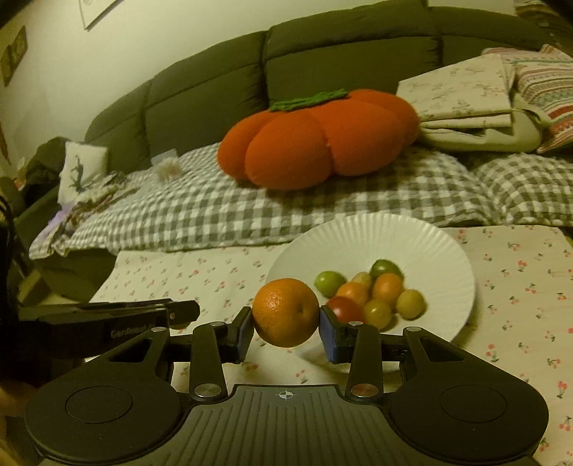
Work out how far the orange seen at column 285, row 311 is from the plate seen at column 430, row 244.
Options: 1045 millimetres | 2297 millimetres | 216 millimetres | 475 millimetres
216 millimetres
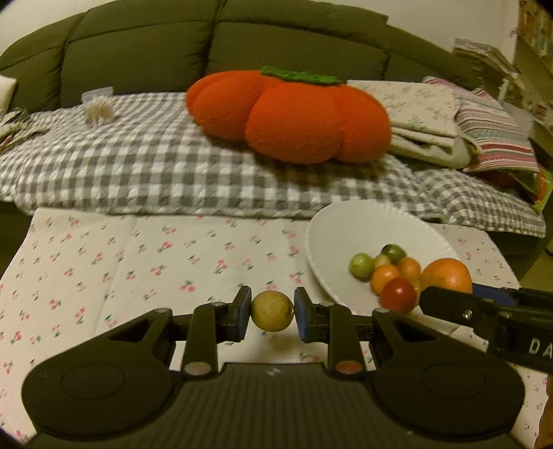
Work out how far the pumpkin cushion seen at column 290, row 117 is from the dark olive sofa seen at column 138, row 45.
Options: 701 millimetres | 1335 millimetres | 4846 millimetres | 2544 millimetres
701 millimetres
